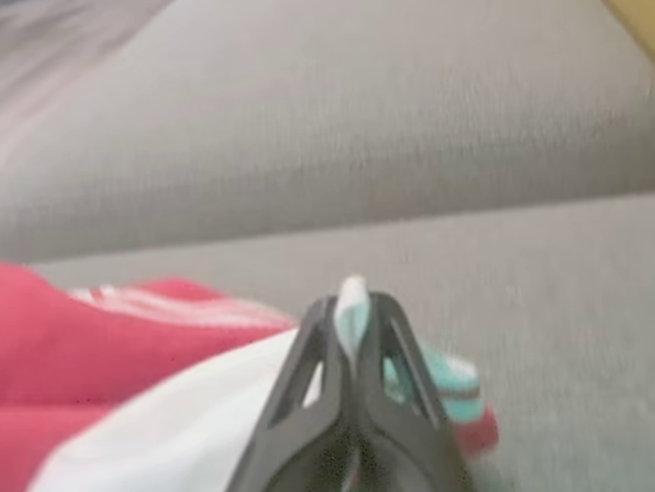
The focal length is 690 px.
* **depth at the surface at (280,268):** 292 millimetres.
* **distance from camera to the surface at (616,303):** 222 millimetres.
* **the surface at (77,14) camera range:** 3047 millimetres.
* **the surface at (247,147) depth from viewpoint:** 494 millimetres.
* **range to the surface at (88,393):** 192 millimetres.
